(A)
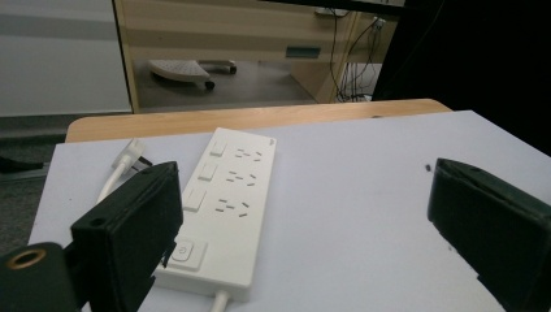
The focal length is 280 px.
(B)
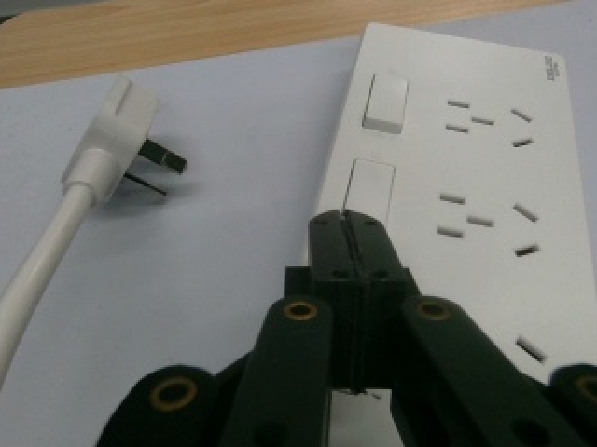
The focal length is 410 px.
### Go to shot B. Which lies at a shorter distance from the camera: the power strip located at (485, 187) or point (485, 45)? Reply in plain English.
I'd say the power strip located at (485, 187).

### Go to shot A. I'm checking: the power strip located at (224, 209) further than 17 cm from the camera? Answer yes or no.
yes

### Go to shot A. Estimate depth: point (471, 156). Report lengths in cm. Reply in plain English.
Its depth is about 49.0 cm.

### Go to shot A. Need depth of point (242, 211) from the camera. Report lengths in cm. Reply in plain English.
28.1 cm or so.

